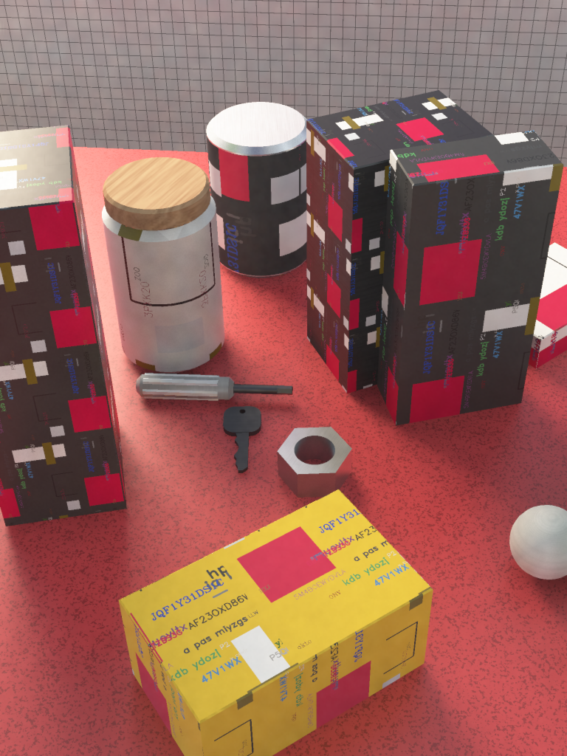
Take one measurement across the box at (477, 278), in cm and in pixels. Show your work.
Physical size ≈ 9.3 cm
Endpoints: (383, 273), (542, 282)
Size in the image = √((542 − 383)² + (282 − 273)²) = 159 px
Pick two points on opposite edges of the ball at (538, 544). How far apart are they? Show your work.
Physical size ≈ 3.8 cm
Endpoints: (538, 506), (538, 577)
Size in the image = 577 − 506 = 71 px
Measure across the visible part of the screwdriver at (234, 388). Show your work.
Physical size ≈ 10.1 cm
Endpoints: (136, 385), (292, 390)
Size in the image = √((292 − 136)² + (390 − 385)²) = 156 px
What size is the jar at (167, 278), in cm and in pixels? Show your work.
Physical size ≈ 14.0 cm
Endpoints: (151, 158), (181, 371)
Size in the image = √((181 − 151)² + (371 − 158)²) = 215 px
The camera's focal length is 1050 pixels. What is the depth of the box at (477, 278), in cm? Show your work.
Depth = focal length × physical size / size in the image = 1050 × 9.3 / 159 = 61.4 cm
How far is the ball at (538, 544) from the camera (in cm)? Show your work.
Depth = focal length × physical size / size in the image = 1050 × 3.8 / 71 = 56.2 cm
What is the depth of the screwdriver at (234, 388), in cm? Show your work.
Depth = focal length × physical size / size in the image = 1050 × 10.1 / 156 = 68.0 cm
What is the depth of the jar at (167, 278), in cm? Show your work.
Depth = focal length × physical size / size in the image = 1050 × 14.0 / 215 = 68.4 cm
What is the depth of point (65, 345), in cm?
53.4
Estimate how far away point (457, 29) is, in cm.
104.6
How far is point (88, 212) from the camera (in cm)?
86.4
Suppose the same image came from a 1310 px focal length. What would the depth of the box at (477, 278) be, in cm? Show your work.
Depth = focal length × physical size / size in the image = 1310 × 9.3 / 159 = 76.6 cm
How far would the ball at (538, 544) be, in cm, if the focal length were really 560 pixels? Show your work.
Depth = focal length × physical size / size in the image = 560 × 3.8 / 71 = 30.0 cm
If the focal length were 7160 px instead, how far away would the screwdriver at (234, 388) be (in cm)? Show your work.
Depth = focal length × physical size / size in the image = 7160 × 10.1 / 156 = 463.6 cm
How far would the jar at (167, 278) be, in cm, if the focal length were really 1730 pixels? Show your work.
Depth = focal length × physical size / size in the image = 1730 × 14.0 / 215 = 112.7 cm
